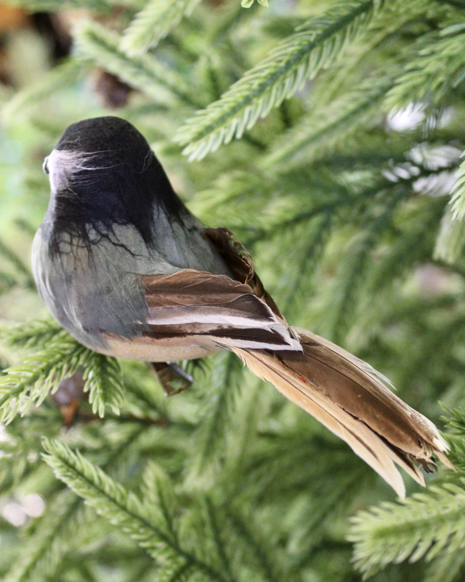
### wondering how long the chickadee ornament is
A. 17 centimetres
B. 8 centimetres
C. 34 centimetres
A

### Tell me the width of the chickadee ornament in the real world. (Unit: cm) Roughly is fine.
5 centimetres

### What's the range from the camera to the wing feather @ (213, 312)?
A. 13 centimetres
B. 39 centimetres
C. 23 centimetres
C

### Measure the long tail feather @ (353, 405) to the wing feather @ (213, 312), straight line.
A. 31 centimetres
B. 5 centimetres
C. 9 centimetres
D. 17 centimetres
B

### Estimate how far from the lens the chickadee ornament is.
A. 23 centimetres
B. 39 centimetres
A

